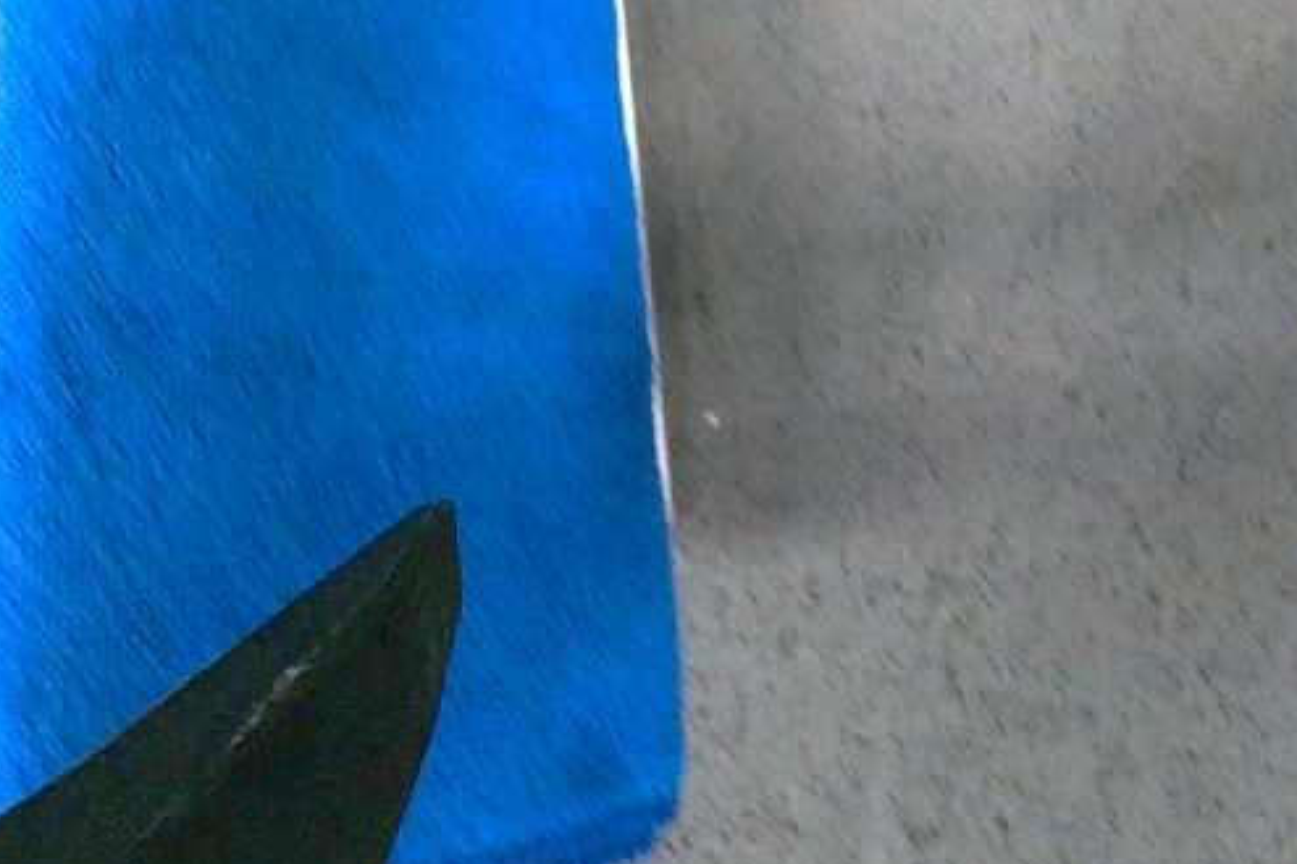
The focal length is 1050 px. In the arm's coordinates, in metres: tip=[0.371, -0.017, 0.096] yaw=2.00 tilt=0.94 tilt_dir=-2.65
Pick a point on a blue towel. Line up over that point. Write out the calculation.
Blue towel: pixel (308, 232)
Going straight down, the gripper lands at: (855, 700)
Gap right in the picture ≈ -0.090 m
Gap up in the picture ≈ 0.061 m
Picture right, in the arm's axes = (cos(yaw), sin(yaw)) = (cos(2.00), sin(2.00)) = (-0.416, 0.909)
Picture up, in the arm's axes = (-sin(yaw), cos(yaw)) = (-0.909, -0.416)
Move = gap right · picture right + gap up · picture up = -0.090 · (-0.416, 0.909) + 0.061 · (-0.909, -0.416) = (-0.018, -0.107) m
Target = tip + move = (0.371, -0.017) + (-0.018, -0.107) = (0.353, -0.124) m
Distance to move = √((-0.018)² + (-0.107)²) = 0.109 m
Lined up already (within 0.02 m)? 0.109 ≥ 0.02, so no
